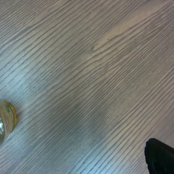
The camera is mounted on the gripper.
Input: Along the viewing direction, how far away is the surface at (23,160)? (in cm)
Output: 30.5 cm
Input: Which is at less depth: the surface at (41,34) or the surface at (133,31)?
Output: the surface at (41,34)
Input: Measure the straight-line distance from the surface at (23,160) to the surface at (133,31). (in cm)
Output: 37.8 cm
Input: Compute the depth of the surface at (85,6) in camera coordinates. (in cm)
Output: 36.6 cm
